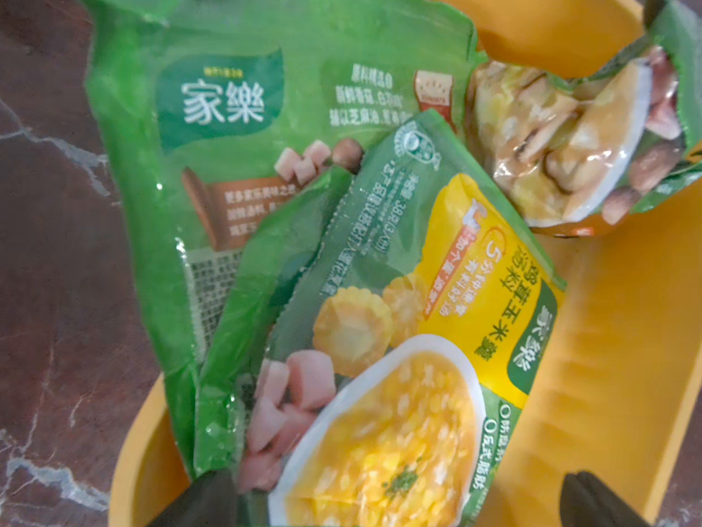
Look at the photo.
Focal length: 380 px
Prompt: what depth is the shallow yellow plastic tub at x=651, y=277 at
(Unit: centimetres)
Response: 17.3

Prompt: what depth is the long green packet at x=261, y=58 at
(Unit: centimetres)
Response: 9.4

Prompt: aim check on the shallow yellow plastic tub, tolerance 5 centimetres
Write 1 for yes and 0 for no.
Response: 0

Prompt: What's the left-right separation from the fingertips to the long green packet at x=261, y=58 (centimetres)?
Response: 3.4 left

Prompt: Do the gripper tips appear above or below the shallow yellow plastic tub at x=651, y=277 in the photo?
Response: below

